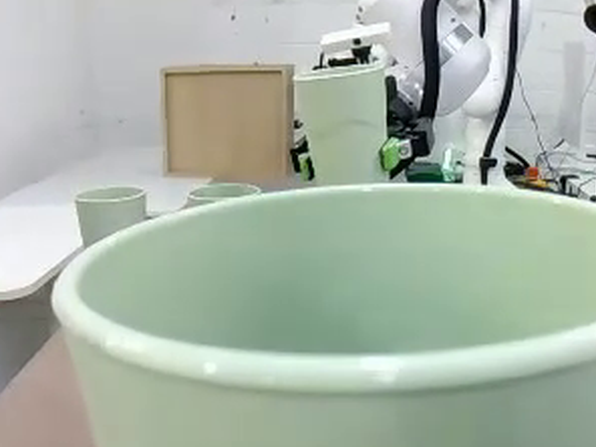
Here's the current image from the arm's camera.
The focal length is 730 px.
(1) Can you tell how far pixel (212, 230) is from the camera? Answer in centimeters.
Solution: It's 11.4 centimeters away.
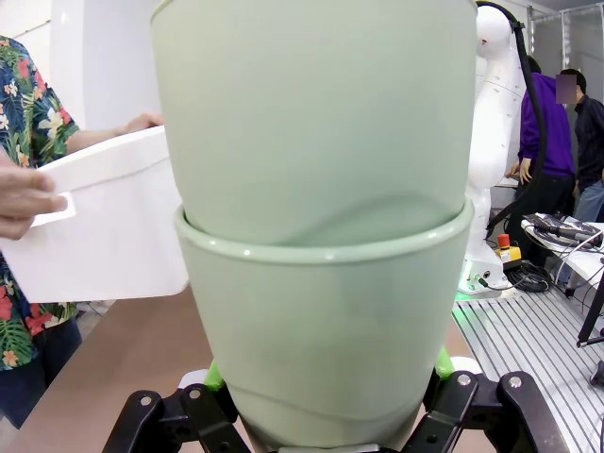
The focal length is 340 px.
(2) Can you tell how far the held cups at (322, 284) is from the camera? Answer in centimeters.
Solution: It's 6.5 centimeters away.
